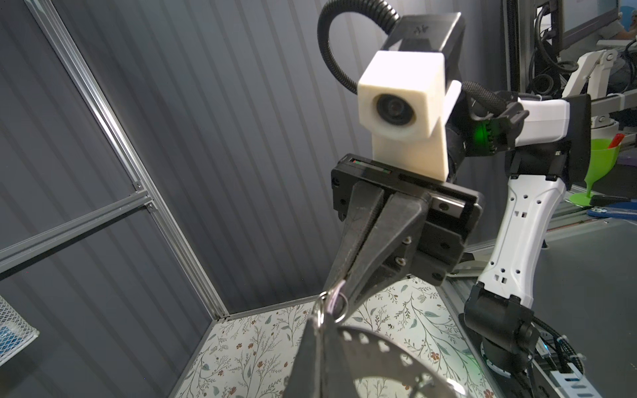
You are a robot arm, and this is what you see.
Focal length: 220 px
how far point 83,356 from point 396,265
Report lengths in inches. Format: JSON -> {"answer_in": 26.2}
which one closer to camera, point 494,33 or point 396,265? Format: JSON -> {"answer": "point 396,265"}
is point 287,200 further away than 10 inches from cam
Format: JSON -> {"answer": true}
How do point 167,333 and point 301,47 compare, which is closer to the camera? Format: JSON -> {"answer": "point 301,47"}
